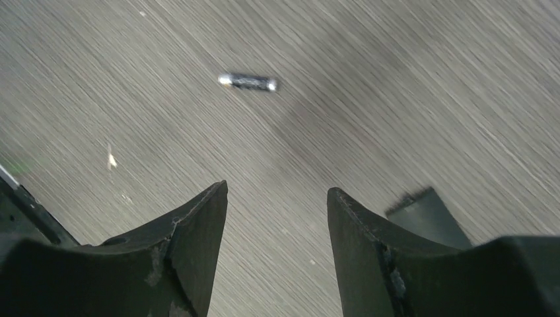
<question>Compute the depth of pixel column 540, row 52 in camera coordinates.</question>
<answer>It's 0.173 m away.</answer>
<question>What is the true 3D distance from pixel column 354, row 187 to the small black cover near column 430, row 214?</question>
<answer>The distance is about 0.056 m.</answer>
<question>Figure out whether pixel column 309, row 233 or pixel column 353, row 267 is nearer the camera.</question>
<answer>Pixel column 353, row 267, I think.</answer>
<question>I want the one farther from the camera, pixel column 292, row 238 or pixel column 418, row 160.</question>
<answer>pixel column 292, row 238</answer>
